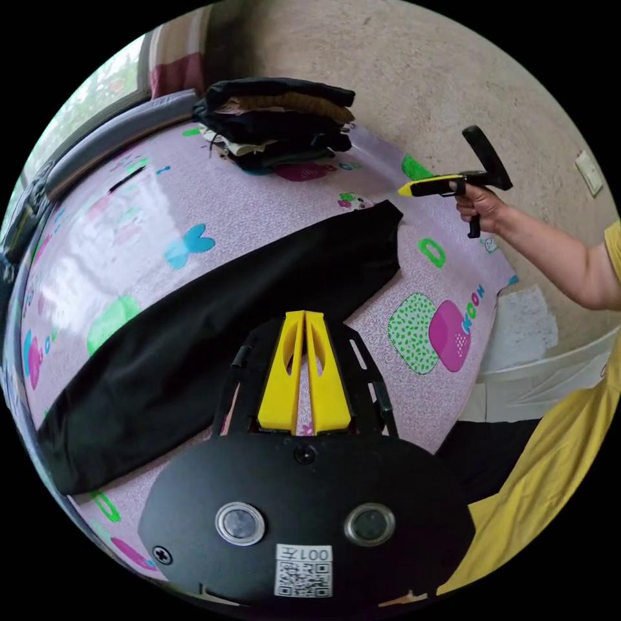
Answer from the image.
range to pixel column 196, row 255 (cm): 26.5
pixel column 234, row 314 vs pixel column 421, row 370 closest: pixel column 234, row 314
distance camera to pixel column 405, row 351 (cm): 28.1
estimated depth of pixel column 320, row 218 (cm): 34.6
nearer of pixel column 436, row 319 and pixel column 287, row 265: pixel column 287, row 265
3D distance between pixel column 287, row 265 and pixel column 405, row 351 (cm): 23.7
estimated 3D distance, pixel column 320, row 218 to pixel column 196, row 255 (cm): 24.8
